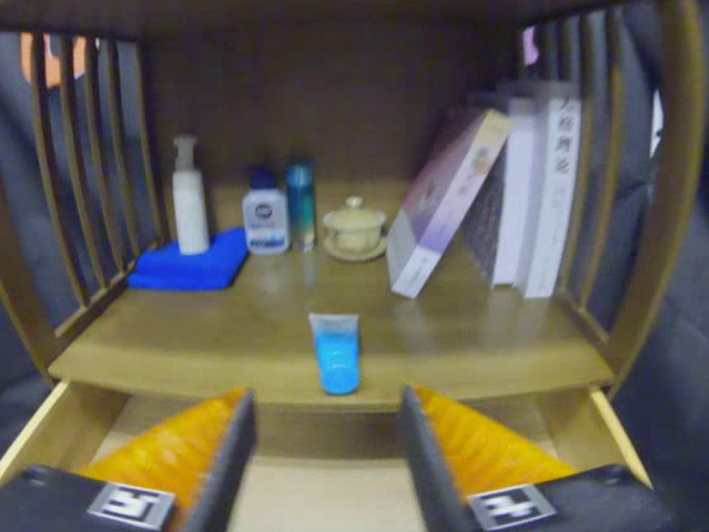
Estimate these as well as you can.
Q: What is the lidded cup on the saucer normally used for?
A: It is normally used for brewing and drinking tea.
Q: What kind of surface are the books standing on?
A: A brown wooden shelf.
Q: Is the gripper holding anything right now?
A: No, its two jaws are apart with nothing between them.
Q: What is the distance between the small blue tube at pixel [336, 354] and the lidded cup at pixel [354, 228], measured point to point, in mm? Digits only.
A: 231
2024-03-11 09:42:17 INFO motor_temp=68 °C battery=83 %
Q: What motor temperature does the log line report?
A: The log line reports a motor temperature of 68 °C.
